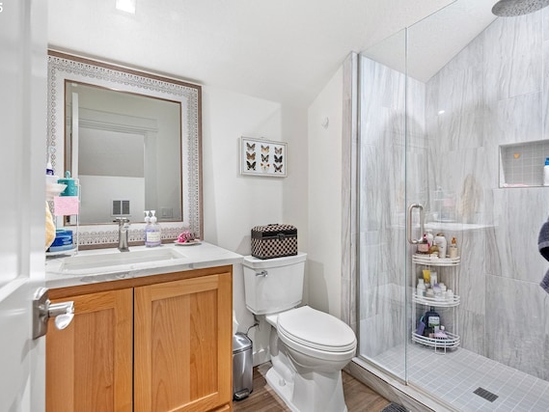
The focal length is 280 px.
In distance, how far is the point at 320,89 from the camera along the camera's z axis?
2151mm

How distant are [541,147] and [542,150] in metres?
0.02

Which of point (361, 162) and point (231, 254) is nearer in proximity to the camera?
point (231, 254)

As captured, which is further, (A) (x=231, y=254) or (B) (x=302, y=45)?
(B) (x=302, y=45)

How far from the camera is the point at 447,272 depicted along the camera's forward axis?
214 cm

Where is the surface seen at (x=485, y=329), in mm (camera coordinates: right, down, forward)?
(1449, 849, 1951)

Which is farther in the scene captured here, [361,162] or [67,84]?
[361,162]

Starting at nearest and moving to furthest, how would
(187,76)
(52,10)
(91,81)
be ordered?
(52,10), (91,81), (187,76)

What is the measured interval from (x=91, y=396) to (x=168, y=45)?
5.58 feet

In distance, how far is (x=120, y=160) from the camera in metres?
1.59

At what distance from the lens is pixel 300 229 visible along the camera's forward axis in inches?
88.9

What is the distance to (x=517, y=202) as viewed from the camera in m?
1.84

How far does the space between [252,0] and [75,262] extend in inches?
62.7

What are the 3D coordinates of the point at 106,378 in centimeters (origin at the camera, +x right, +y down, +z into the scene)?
(-64, 66, 105)

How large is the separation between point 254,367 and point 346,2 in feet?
7.82

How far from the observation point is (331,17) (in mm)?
1639

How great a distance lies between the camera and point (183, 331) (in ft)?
3.95

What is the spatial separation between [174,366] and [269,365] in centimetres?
101

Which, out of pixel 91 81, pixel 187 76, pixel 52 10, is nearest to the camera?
pixel 52 10

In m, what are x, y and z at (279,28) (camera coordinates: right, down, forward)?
(0.03, -1.05, 1.64)

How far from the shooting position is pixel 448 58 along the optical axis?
2.05 meters

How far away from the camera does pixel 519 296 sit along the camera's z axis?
5.96ft

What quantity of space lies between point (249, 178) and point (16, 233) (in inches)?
63.6
